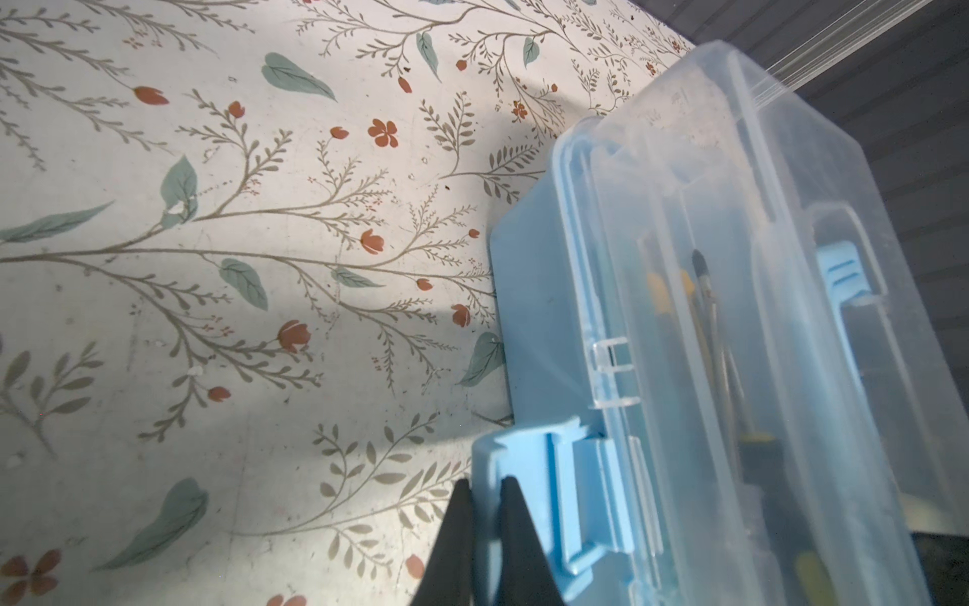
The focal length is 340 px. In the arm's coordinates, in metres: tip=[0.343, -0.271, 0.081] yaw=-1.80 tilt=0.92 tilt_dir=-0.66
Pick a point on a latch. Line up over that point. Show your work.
Latch: at (530, 472)
Where the gripper would land: (408, 476)
Error right in the image ≈ 0.018 m
Error up in the image ≈ 0.005 m
Image right, in the arm's axes = (cos(yaw), sin(yaw)) = (cos(-1.80), sin(-1.80)) = (-0.227, -0.974)
Image up, in the arm's axes = (-sin(yaw), cos(yaw)) = (0.974, -0.227)
Move = error right · image right + error up · image up = 0.018 · (-0.227, -0.974) + 0.005 · (0.974, -0.227) = (0.001, -0.019) m
Goal = tip + move = (0.343, -0.271) + (0.001, -0.019) = (0.344, -0.290) m
Length of the move = √(0.001² + (-0.019)²) = 0.019 m
Lined up before moving (within 0.02 m)? 0.019 < 0.02, so yes
